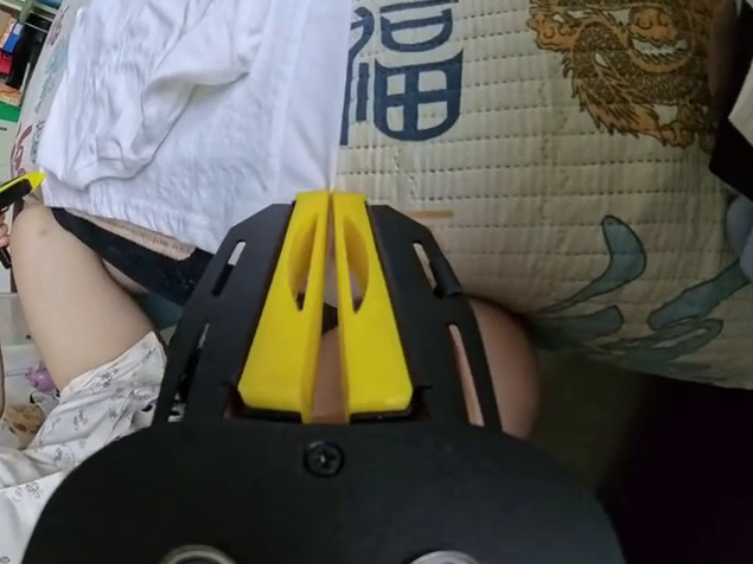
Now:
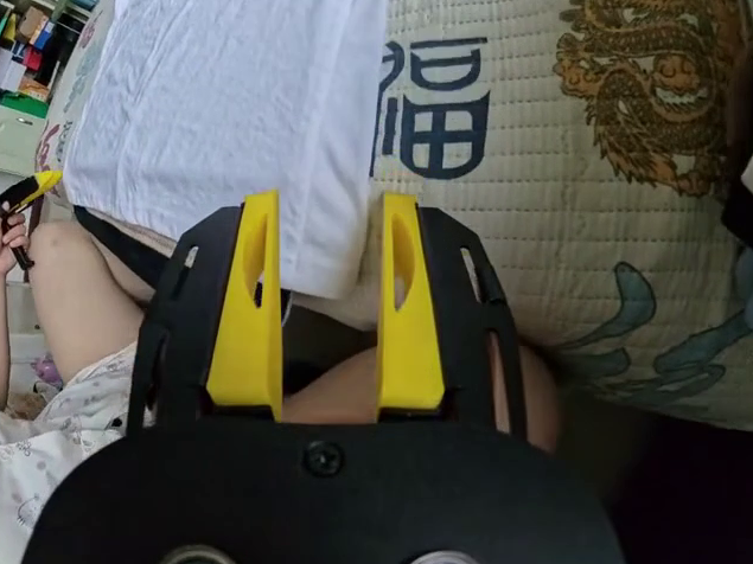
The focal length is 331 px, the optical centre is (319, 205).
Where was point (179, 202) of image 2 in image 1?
[153, 190]
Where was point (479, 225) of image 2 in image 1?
[458, 186]
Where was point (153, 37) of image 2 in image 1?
[119, 26]
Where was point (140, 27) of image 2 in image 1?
[106, 18]
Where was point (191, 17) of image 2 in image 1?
[156, 2]
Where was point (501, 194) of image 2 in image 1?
[479, 152]
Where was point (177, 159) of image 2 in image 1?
[148, 148]
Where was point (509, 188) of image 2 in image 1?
[487, 146]
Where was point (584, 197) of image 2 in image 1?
[566, 151]
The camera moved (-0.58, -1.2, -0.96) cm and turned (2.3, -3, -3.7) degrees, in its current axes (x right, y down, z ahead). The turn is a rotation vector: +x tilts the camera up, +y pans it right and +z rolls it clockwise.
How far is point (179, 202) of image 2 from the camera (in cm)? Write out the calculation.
Match in image 1: (153, 190)
Lens distortion: too large to triangulate
Estimated depth ≈ 39.1 cm
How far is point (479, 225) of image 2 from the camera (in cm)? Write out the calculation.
Match in image 1: (458, 186)
Lens distortion: too large to triangulate
Estimated depth ≈ 22.7 cm
